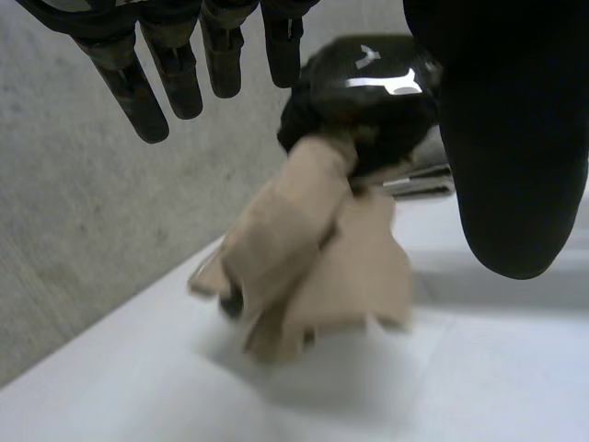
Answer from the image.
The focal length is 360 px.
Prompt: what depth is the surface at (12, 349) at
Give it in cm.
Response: 53.3 cm

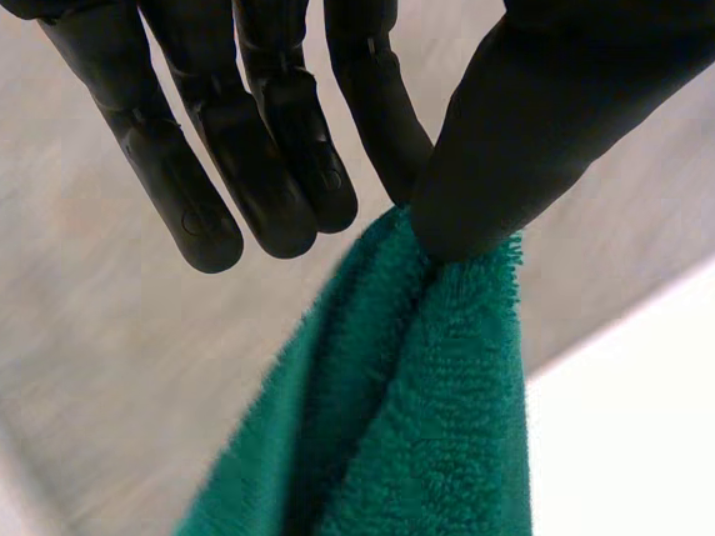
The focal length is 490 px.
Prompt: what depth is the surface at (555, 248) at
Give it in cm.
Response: 63.5 cm

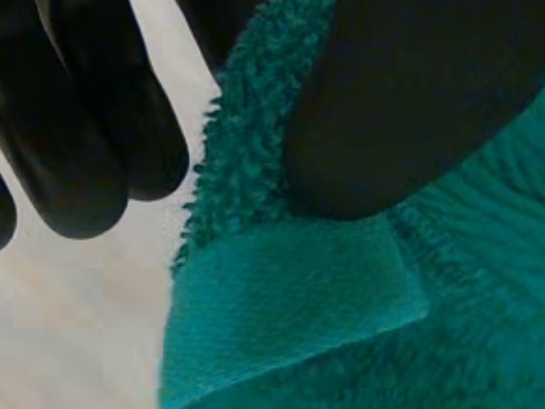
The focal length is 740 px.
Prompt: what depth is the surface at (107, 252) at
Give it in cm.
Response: 53.9 cm

